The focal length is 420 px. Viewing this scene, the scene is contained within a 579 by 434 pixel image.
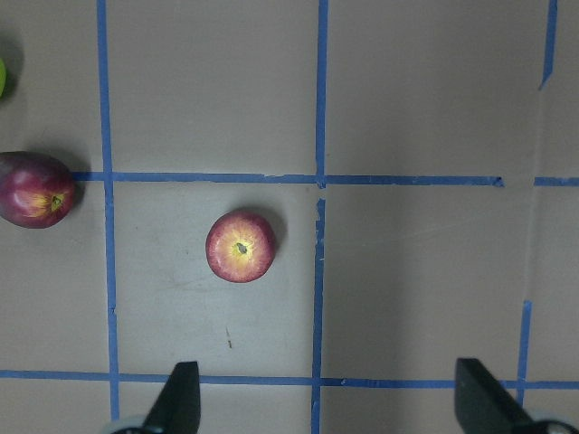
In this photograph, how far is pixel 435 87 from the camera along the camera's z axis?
455 mm

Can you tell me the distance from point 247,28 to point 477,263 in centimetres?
36.6

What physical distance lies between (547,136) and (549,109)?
0.093 ft

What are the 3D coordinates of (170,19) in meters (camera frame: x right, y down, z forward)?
(-0.133, -0.213, 0.452)

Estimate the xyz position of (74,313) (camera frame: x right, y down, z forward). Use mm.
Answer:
(-258, 115, 493)

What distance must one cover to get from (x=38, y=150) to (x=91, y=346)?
23.7 cm

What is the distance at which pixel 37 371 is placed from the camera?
503mm

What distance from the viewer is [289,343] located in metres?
0.493

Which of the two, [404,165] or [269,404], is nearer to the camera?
[404,165]

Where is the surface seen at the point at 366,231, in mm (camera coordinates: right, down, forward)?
(83, 17, 476)

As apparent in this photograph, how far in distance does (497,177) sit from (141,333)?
44.6 cm

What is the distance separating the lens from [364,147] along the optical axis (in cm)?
46.5

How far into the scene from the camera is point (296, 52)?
1.489 ft

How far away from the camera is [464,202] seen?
470 millimetres

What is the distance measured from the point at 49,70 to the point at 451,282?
0.511 m

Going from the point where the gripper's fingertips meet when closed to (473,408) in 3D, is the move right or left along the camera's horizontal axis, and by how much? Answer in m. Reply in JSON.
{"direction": "right", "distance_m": 0.045}

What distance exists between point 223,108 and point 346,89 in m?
0.136

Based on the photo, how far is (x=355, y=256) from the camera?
0.480 metres

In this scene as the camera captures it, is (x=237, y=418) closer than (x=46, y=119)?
No

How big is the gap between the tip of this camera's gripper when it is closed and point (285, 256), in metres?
0.322

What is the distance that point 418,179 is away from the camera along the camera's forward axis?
468mm

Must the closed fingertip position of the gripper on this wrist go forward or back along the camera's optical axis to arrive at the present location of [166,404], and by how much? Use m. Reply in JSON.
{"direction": "back", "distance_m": 0.043}

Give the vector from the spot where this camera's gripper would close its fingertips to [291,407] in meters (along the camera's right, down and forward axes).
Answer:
(-0.014, 0.171, 0.342)

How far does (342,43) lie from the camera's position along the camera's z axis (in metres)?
0.452
